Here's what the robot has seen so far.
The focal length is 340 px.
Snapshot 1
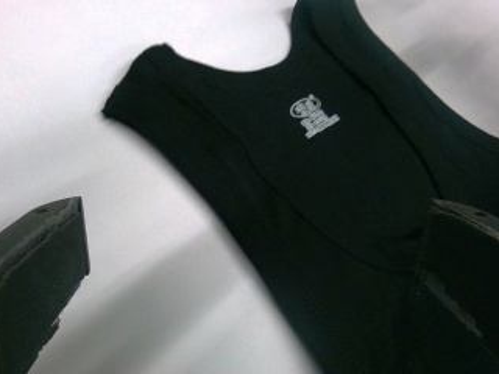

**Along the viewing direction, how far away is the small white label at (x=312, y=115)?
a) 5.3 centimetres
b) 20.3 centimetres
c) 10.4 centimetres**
b

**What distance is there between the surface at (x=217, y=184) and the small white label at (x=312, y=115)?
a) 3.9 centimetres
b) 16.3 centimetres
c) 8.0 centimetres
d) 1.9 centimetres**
c

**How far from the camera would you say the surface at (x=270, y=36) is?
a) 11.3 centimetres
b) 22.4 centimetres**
b

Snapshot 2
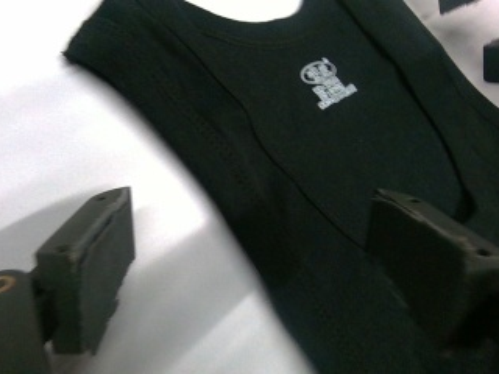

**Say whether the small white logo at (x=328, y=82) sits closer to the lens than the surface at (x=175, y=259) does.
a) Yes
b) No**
b

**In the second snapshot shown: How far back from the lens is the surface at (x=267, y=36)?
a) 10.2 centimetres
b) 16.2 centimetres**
b

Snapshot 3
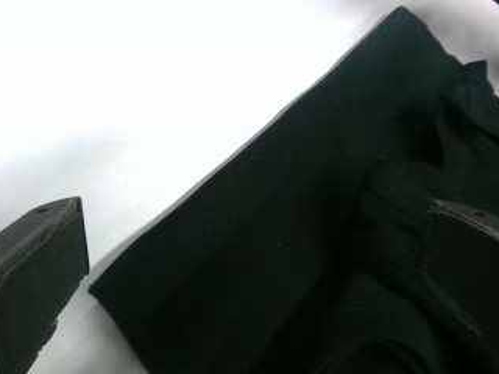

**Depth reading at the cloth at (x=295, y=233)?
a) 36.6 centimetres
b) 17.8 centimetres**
b

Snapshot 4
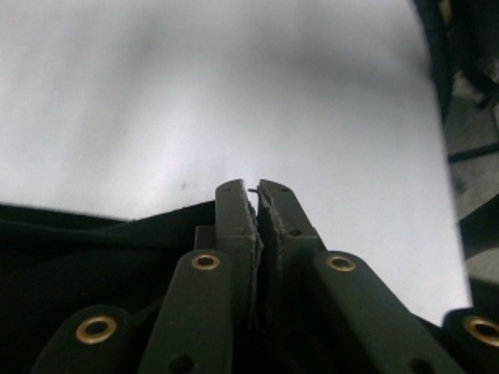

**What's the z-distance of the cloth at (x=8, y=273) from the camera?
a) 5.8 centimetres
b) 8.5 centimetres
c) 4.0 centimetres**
b

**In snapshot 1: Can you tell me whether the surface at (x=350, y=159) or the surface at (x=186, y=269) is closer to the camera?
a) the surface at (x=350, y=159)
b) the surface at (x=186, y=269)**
b

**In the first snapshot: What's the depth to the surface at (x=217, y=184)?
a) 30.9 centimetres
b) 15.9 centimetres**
b

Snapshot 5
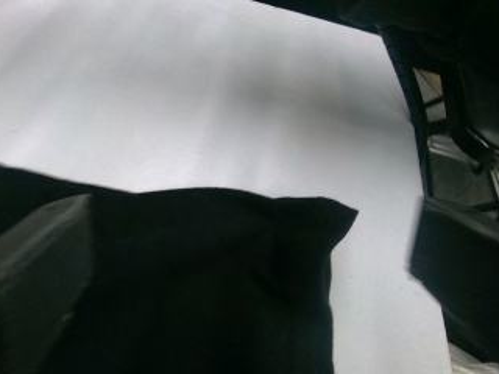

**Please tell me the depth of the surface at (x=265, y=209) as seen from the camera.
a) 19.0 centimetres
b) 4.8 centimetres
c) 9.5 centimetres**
a

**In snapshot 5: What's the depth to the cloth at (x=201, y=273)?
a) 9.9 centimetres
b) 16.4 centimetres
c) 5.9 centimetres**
b

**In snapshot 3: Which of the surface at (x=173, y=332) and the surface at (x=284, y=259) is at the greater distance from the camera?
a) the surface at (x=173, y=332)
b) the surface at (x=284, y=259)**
b

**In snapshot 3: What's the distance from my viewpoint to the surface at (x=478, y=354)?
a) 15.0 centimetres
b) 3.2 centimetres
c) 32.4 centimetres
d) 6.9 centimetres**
a

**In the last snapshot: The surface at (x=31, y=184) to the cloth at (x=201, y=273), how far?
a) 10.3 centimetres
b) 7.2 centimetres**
a

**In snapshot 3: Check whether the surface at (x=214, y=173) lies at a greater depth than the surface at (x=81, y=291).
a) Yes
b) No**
a

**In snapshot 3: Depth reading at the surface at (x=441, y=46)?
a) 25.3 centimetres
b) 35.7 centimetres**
b

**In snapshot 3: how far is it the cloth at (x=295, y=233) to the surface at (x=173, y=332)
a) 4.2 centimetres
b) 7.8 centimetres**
b

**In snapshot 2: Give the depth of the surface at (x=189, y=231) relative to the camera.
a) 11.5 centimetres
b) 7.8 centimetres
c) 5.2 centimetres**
a

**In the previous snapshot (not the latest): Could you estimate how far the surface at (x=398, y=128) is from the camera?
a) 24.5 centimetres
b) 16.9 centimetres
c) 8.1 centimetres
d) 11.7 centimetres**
b

